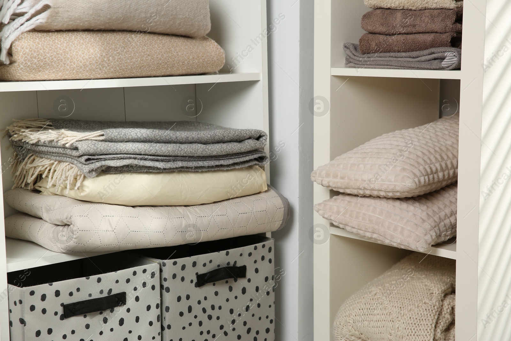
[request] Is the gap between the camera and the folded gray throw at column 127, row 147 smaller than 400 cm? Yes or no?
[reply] yes
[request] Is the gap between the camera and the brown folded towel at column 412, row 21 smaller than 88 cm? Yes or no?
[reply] no
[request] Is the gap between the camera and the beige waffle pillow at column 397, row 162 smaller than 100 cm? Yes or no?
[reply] no
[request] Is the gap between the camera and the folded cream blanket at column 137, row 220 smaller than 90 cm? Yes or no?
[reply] no
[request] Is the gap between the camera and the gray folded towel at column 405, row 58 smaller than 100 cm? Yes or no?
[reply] no
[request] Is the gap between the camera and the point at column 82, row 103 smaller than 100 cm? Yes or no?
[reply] no
